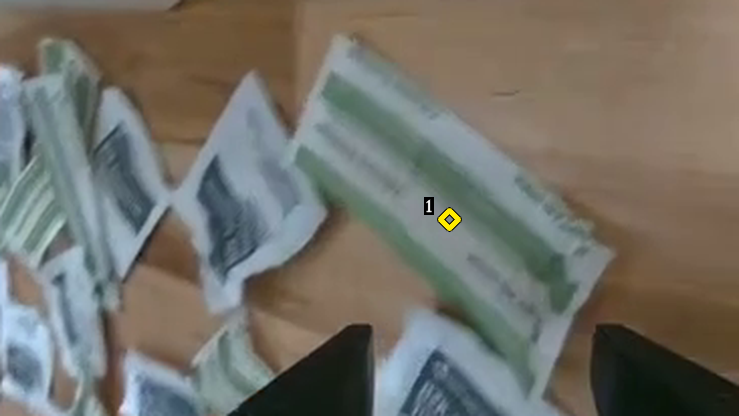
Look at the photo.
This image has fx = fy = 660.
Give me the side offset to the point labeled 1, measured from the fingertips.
0.007m to the left
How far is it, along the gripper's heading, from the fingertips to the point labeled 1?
around 0.033m
